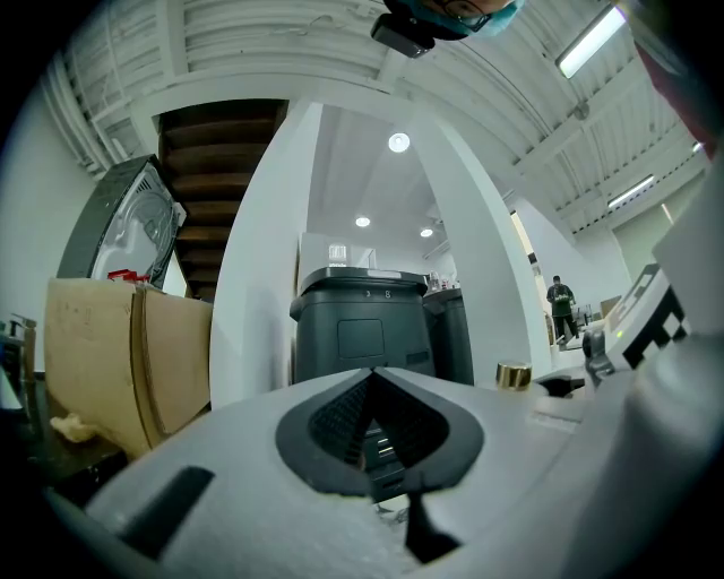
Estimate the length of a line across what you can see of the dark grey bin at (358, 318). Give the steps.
Physical size ≈ 48.9 cm
Edges: (298, 325), (425, 319)
Apparent size = √((425 − 298)² + (325 − 319)²) = 127 px
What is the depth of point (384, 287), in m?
0.640
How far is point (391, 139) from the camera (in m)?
3.306
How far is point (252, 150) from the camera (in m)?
1.082
